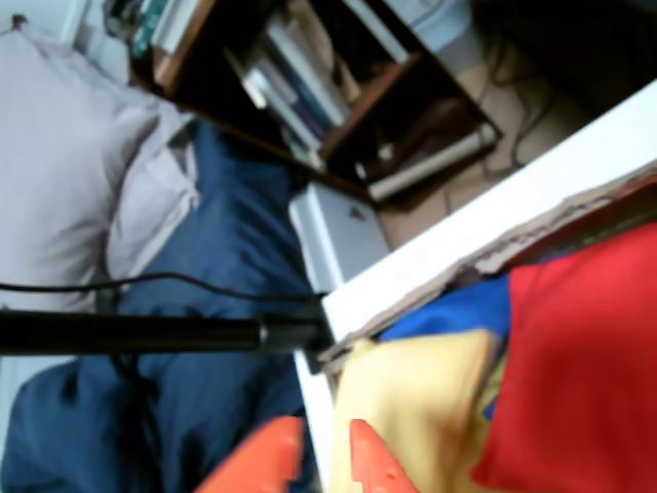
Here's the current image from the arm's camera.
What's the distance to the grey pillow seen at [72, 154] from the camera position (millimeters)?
715
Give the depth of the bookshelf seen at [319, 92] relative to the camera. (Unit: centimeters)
51.5
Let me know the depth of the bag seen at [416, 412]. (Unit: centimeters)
13.0
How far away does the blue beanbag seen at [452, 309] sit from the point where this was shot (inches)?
5.8
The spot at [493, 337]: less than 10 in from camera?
Yes.
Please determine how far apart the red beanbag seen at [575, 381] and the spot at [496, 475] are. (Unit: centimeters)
3.4
